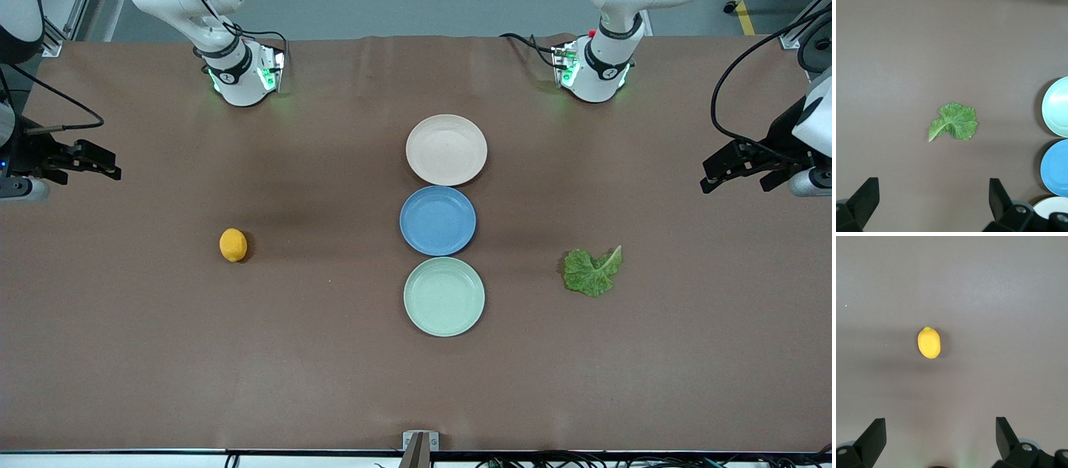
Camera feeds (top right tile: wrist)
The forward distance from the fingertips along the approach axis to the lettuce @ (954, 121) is 17.5 inches.
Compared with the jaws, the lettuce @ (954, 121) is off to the right.
